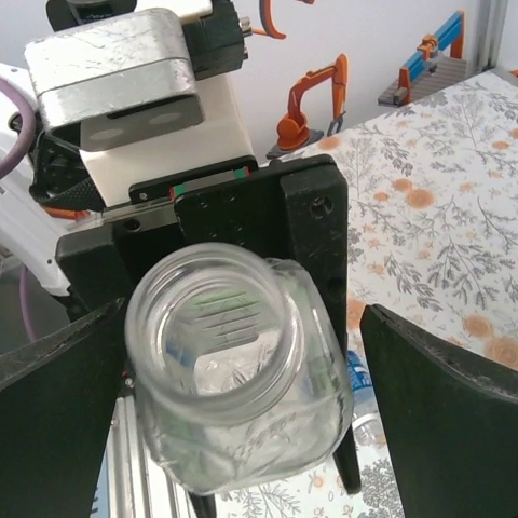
On the horizontal axis of the image, the gripper is positioned relative to the bottle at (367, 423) on the left.
Toward the blue label at (359, 377), the bottle at (367, 423) needs a camera-frame move of 0.8 centimetres to the left, 4.7 centimetres up and 0.1 centimetres forward.
